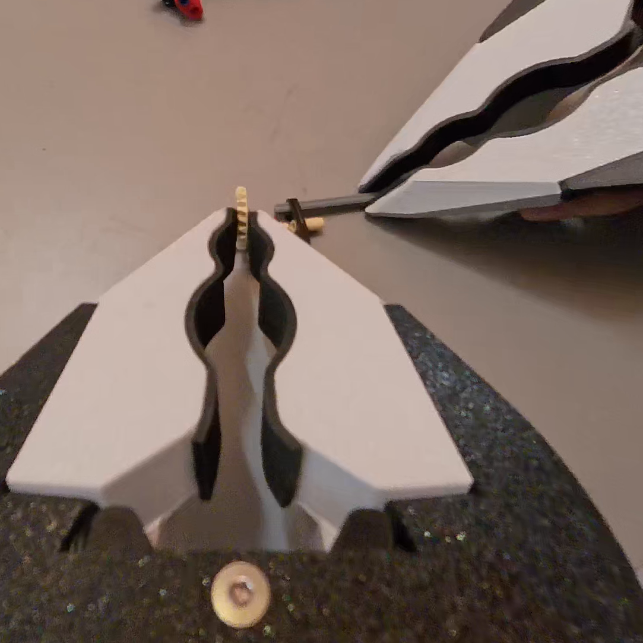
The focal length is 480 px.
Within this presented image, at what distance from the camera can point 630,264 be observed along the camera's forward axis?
0.722 ft

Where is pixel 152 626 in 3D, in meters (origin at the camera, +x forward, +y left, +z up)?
(0.049, 0.018, -0.030)

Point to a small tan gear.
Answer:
(240,211)

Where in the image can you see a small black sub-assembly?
(298, 218)

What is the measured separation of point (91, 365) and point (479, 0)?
0.269 meters

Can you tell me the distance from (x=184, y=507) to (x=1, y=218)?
0.385 ft

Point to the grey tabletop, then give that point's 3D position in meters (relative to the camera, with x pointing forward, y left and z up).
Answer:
(57, 128), at (0.166, 0.105, 0.076)

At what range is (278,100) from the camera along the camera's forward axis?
0.197 metres

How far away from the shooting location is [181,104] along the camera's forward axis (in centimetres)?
18.4

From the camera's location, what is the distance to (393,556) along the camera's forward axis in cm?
6.1

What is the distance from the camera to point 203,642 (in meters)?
0.049

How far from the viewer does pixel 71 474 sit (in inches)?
2.50

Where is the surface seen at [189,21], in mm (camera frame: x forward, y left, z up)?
(196, 61, 137)

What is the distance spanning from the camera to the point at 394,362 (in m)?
0.088

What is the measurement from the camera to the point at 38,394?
0.238 ft
